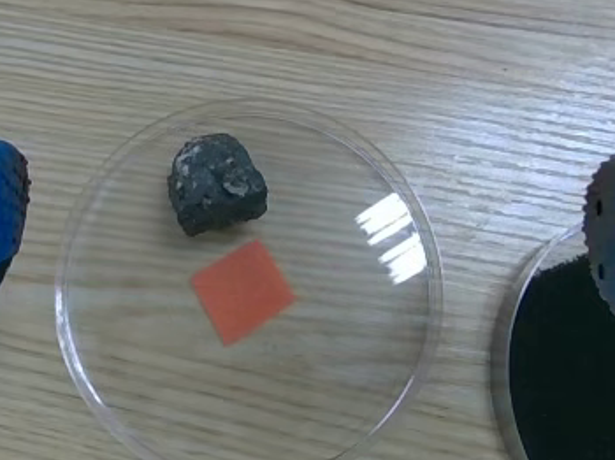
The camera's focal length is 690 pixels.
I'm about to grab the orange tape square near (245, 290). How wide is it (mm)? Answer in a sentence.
I'd estimate 20 mm.
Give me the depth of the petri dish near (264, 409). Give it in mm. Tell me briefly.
Depth: 162 mm.
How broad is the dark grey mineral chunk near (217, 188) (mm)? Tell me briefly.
The dark grey mineral chunk near (217, 188): about 22 mm.
